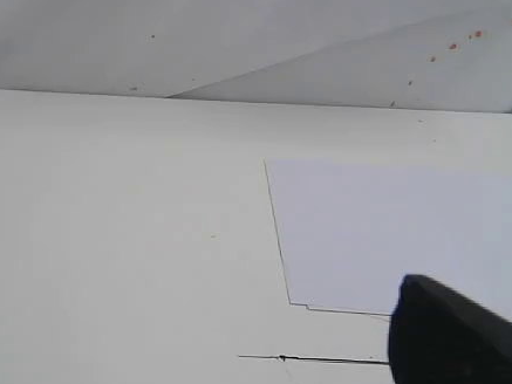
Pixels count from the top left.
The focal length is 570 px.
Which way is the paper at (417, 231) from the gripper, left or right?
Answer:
right
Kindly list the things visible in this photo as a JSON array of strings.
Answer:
["pale paper-like sheet", "white surface", "light backdrop with reddish-brown spots", "thin black line", "blurry dark shape"]
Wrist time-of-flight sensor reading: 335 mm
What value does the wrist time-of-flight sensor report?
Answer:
335 mm
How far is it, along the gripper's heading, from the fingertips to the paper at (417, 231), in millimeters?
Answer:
about 346 millimetres
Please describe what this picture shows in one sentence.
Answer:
The picture shows a pale, paper-like sheet lying on a white surface, with a light, speckled backdrop behind it and a blurry dark shape in the lower right corner.
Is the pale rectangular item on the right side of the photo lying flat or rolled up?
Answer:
It is lying flat.
